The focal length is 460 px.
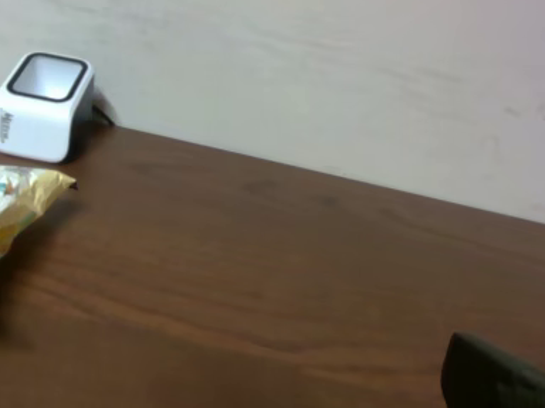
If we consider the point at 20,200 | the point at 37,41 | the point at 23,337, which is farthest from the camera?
the point at 37,41

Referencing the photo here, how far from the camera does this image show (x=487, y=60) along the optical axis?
57.6 centimetres

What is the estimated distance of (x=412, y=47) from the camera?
1.861 ft

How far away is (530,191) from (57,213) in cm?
58.3

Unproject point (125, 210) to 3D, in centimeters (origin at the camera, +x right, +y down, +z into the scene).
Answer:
(-14.4, 0.6, 43.5)

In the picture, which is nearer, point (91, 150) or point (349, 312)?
point (349, 312)

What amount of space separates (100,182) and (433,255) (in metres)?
0.363

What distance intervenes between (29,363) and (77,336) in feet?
0.116

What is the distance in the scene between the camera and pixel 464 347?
0.095 metres

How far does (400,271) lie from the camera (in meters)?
0.473

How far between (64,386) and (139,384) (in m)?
0.045

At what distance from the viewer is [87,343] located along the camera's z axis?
0.288 metres

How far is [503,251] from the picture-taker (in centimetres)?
56.9

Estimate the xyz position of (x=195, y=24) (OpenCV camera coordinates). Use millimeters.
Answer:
(-94, -216, 551)

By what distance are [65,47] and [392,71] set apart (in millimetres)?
406

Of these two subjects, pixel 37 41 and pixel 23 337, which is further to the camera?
pixel 37 41

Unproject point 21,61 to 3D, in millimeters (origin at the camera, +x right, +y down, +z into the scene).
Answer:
(-285, -164, 490)

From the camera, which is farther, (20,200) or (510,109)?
(510,109)

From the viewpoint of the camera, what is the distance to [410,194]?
0.648m

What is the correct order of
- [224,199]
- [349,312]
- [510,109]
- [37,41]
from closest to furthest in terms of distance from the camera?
[349,312]
[224,199]
[37,41]
[510,109]

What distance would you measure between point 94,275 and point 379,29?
0.423m

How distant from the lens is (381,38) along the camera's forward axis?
1.845 feet

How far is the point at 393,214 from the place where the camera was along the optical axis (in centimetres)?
58.2
